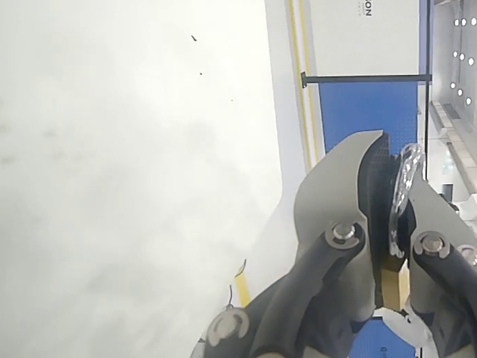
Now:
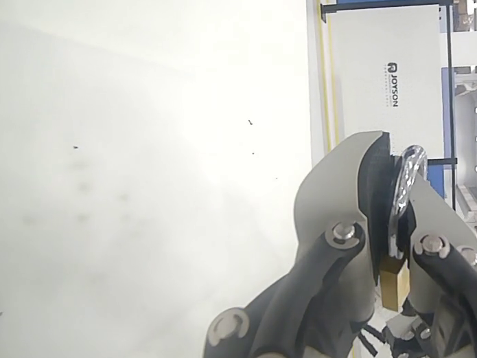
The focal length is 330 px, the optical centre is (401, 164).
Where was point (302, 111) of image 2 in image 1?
[258, 23]
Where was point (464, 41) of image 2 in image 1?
out of view
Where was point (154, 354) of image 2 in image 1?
[116, 285]
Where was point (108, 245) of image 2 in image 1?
[44, 186]
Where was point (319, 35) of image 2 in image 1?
out of view
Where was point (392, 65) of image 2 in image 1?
out of view
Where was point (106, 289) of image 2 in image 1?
[50, 230]
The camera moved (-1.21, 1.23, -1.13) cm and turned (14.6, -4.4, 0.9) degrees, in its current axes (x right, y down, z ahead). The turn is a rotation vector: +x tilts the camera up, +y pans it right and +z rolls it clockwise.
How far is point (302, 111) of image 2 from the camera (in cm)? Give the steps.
Match in image 1: (258, 23)
Lens distortion: small
Without the rotation = (258, 23) rotated by (-14.6, 4.4, -0.9) degrees = (294, 119)
Disparity in x = 294 − 302 = -8 px, too small to triangulate
Depth by eye ≈ 57.9 cm
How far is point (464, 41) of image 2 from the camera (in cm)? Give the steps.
Match in image 1: out of view, so can't triangulate
Depth by eye ≈ 636.8 cm
